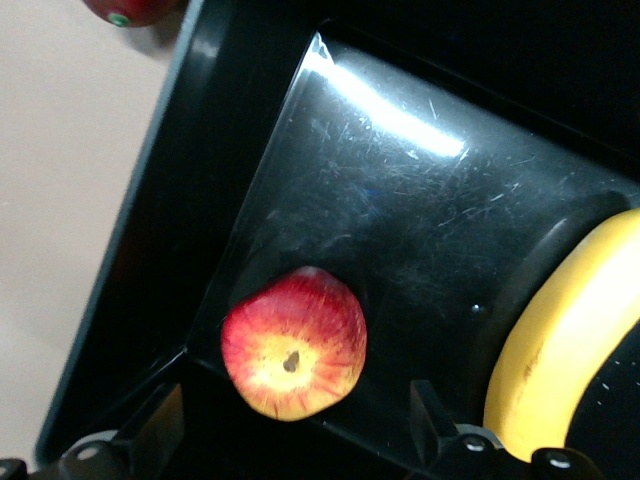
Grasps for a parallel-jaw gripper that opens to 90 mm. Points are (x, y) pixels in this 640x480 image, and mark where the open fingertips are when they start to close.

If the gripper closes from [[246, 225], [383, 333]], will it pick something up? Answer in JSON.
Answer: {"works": false, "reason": "slips"}

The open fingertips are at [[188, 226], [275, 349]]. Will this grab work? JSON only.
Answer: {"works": false, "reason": "finger_hits_object"}

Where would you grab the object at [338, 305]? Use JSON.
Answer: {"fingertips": [[222, 291], [380, 368]]}

